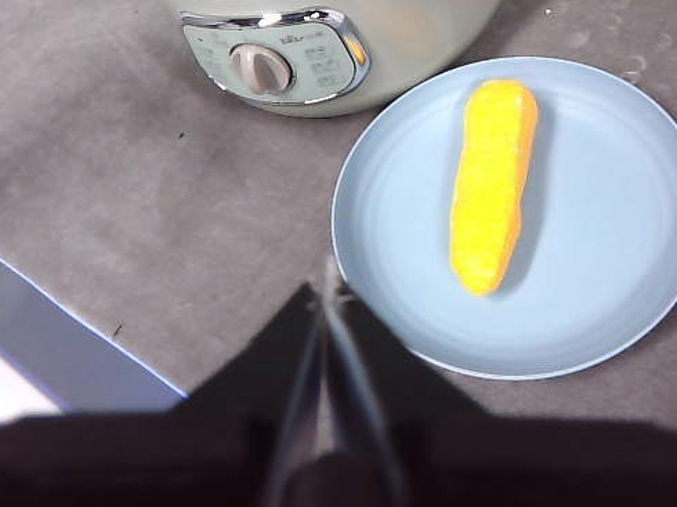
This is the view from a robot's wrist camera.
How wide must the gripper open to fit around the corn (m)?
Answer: 0.036 meters.
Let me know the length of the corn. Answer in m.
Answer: 0.128 meters.
